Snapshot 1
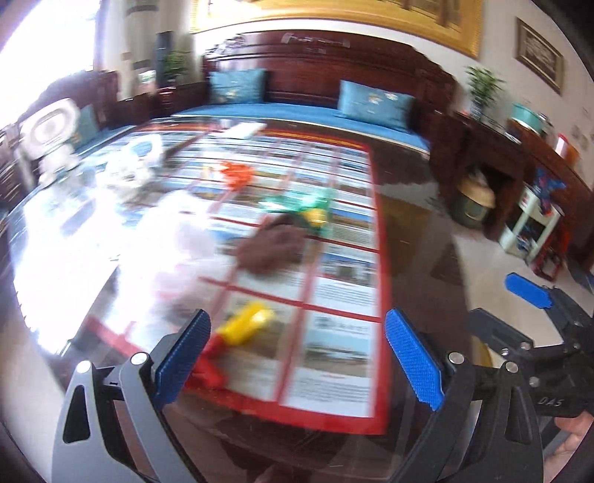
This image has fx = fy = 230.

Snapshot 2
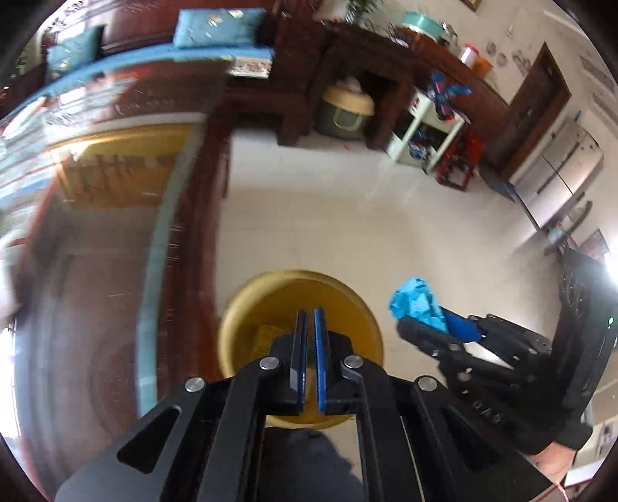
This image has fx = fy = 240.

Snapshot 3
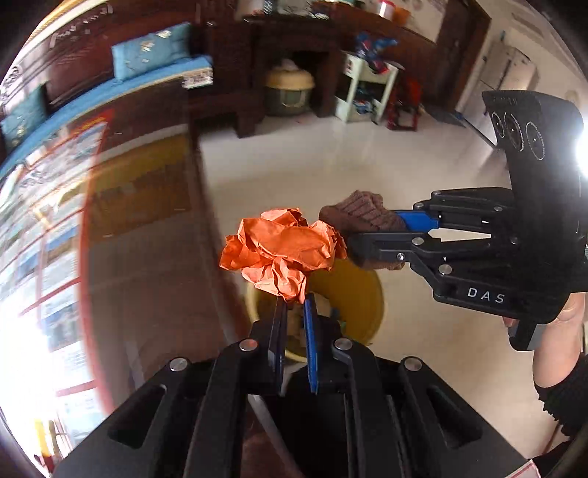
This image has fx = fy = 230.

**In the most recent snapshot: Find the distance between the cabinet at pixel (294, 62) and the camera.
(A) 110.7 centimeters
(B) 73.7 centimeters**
A

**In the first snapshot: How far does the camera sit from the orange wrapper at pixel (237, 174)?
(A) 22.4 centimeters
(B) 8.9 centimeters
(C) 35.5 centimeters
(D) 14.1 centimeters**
C

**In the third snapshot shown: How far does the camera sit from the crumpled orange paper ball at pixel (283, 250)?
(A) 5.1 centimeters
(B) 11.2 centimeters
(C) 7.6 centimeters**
B

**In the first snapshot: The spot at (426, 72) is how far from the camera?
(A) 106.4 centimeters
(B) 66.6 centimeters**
A

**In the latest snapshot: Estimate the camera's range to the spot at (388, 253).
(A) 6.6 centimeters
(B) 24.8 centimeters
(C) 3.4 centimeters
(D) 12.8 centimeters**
D

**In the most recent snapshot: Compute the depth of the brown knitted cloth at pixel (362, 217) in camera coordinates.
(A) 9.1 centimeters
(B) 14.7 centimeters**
B

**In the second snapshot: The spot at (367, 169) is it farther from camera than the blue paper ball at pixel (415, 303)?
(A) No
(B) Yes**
B

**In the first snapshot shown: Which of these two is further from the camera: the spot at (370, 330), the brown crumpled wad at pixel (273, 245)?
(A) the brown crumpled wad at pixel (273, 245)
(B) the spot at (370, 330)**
A

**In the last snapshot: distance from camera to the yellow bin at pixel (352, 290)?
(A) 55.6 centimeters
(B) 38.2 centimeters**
A

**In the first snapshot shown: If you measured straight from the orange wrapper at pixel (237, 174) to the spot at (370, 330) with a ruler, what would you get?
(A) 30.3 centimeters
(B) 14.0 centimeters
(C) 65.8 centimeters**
A

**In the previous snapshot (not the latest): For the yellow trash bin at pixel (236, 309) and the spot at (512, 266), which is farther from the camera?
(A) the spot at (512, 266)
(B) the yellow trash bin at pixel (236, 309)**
A

